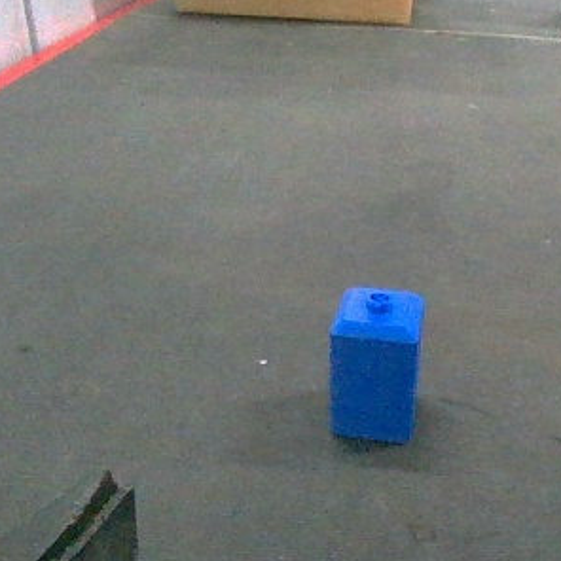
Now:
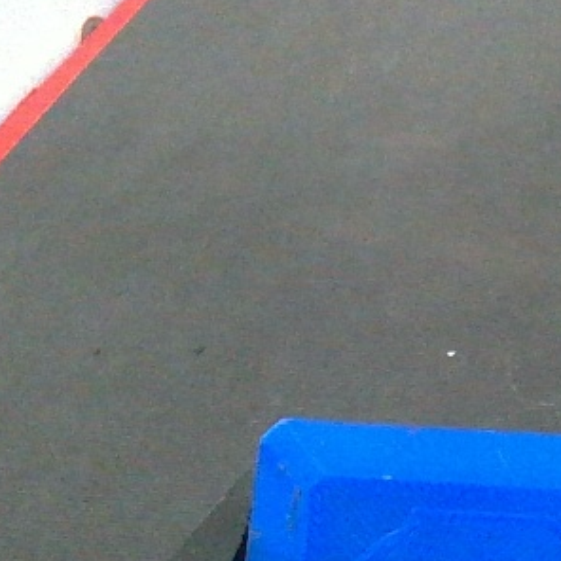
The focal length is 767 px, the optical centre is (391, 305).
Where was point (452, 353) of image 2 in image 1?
[263, 362]
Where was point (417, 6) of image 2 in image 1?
[259, 125]
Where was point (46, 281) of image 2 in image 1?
out of view
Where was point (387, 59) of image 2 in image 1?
[228, 157]
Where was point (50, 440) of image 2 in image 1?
out of view
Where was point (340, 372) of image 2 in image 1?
[160, 370]
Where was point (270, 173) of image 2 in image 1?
[109, 225]
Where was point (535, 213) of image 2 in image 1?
[344, 272]
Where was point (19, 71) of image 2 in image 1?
out of view
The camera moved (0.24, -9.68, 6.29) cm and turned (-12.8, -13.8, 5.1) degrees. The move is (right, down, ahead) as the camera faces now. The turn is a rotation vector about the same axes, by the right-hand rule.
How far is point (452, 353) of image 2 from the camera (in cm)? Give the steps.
Match in image 1: (263, 362)
Lens distortion: small
With the camera's turn undone = (263, 362) rotated by (12.8, 13.8, -5.1) degrees = (447, 192)
Parallax in y = 192 - 353 = -161 px
Pixels from centre = 192 - 305 = -113 px
Depth = (focal length · move down - pixels from centre · move ahead) / parallax = (767 · (-9.68) - (-113) · 6.29) / (-161) = (-7424.56 - (-710.77)) / (-161) = -6713.79 / (-161) = 41.7 cm
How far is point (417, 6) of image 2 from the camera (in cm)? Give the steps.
Match in image 1: (259, 125)
Lens distortion: small
With the camera's turn undone = (259, 125) rotated by (12.8, 13.8, -5.1) degrees = (418, -60)
Parallax in y = -60 - 6 = -66 px
Pixels from centre = -60 - 305 = -365 px
Depth = (focal length · move down - pixels from centre · move ahead) / parallax = (767 · (-9.68) - (-365) · 6.29) / (-66) = (-7424.56 - (-2295.85)) / (-66) = -5128.71 / (-66) = 77.7 cm
